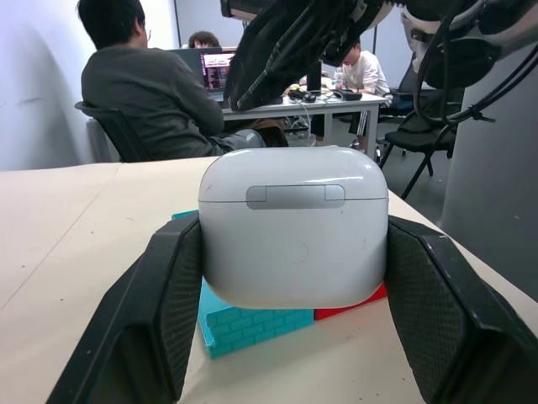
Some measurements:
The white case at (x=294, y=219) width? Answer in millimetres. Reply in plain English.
It measures about 50 mm.
